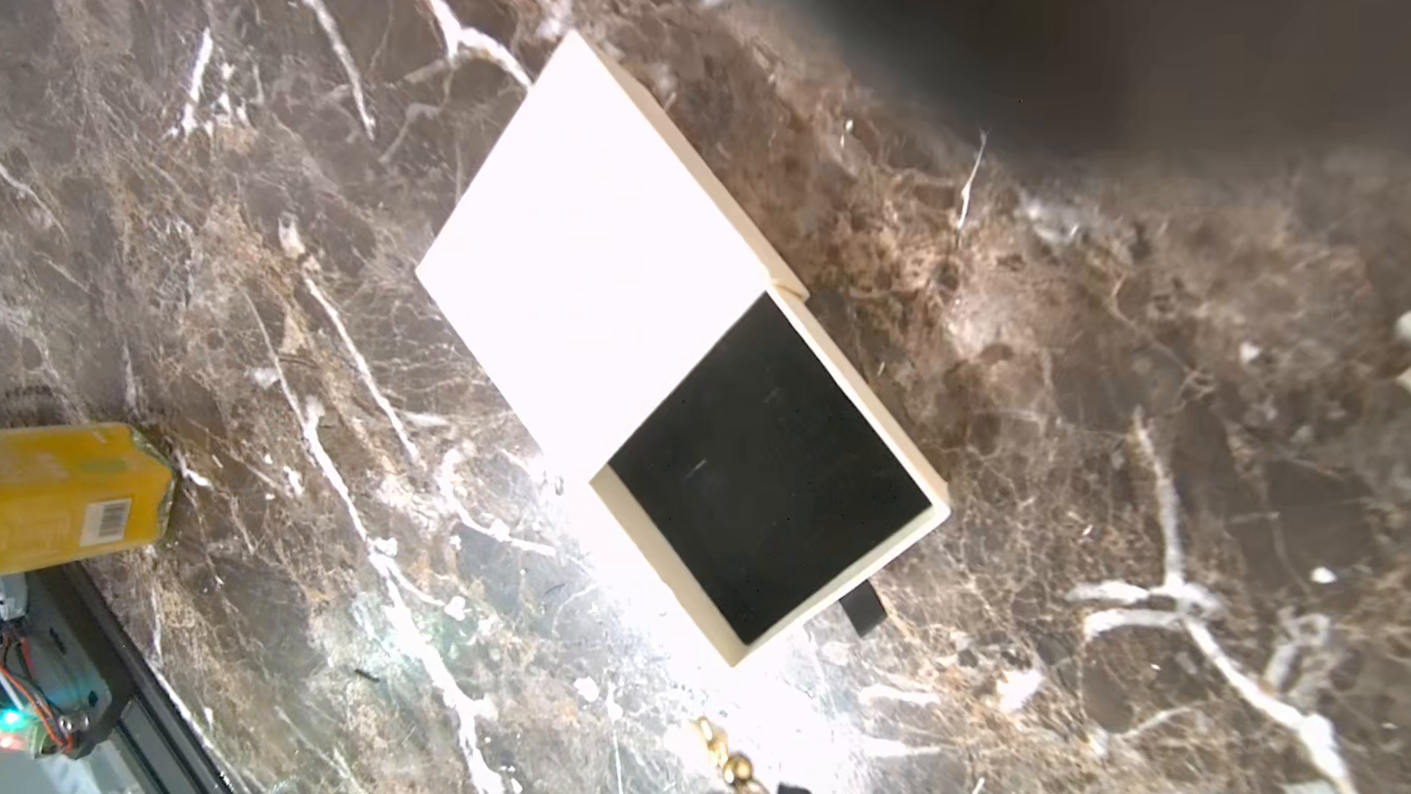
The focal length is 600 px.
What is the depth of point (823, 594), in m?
0.166
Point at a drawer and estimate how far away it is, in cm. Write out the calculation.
Location: (767, 470)
Edge pixels: (498, 141), (844, 594)
Size in pixels = √((844 - 498)² + (594 - 141)²) = 570 px
Physical size ≈ 14.6 cm
Depth = focal length · physical size / size in pixels = 600 · 14.6 / 570 = 15.4 cm
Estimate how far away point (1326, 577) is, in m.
0.149
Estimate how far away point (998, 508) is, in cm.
17.0
